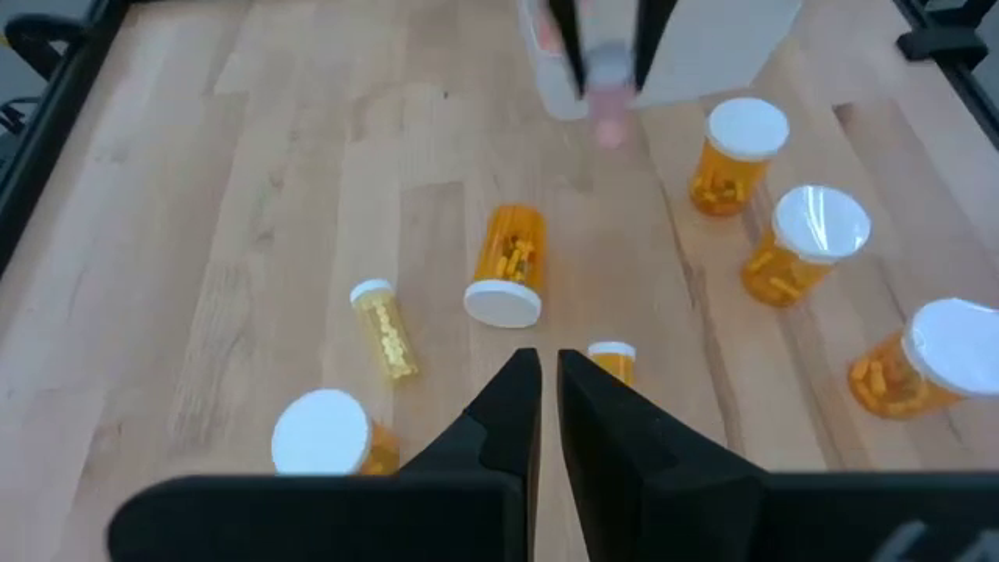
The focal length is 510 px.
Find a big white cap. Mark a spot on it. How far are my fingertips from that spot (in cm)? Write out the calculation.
Where the fingertips would meet: at (550, 374), depth: about 11.0 cm
Big white cap: at (320, 442), depth: about 22.6 cm
Ahead = object depth - fingertip depth = 22.6 - 11.0 = 11.6 cm
Right of the fingertips: about -9.2 cm
Down from the fingertips: about 5.1 cm
Straight-line distance = sqrt(ahead^2 + right^2 + down^2) = sqrt(11.6^2 + (-9.2)^2 + 5.1^2) = 15.7 cm
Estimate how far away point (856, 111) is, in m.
0.373
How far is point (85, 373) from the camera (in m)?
0.325
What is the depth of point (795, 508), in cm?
3.6
